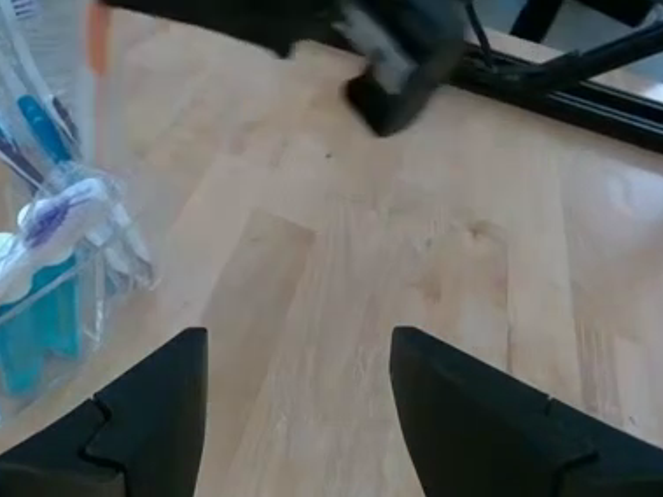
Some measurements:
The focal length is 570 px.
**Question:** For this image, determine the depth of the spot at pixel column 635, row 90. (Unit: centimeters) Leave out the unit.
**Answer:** 70.2

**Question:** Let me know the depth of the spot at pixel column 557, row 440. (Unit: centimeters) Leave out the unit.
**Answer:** 6.8

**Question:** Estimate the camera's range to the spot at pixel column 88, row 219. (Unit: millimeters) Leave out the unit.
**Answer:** 163

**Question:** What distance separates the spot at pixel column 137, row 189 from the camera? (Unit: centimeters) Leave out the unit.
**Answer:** 38.6

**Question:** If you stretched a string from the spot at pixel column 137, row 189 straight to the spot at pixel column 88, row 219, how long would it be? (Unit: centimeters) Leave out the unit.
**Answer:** 23.4

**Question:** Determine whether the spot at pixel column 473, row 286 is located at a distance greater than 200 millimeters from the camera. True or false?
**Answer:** True

